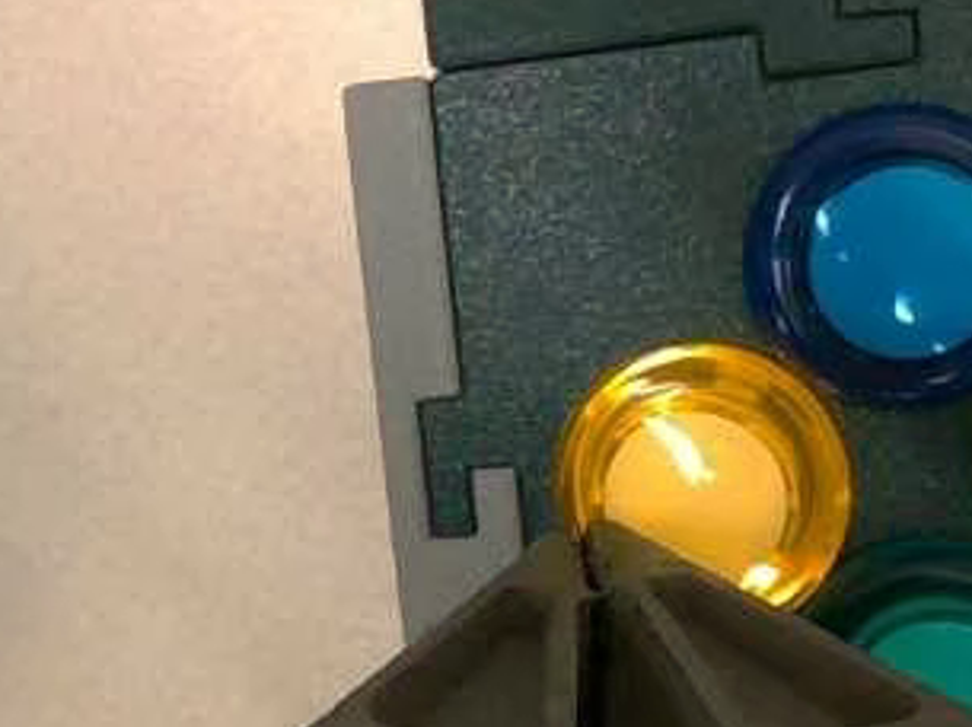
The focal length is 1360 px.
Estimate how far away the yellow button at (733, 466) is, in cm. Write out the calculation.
Physical size ≈ 3.2 cm
Endpoints: (575, 408), (851, 509)
Apparent size = √((851 - 575)² + (509 - 408)²) = 294 px
Distance = focal length · physical size / apparent size = 1360 · 3.2 / 294 = 14.8 cm
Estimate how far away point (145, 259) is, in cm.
25.3
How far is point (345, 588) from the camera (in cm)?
25.2
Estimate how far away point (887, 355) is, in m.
0.142
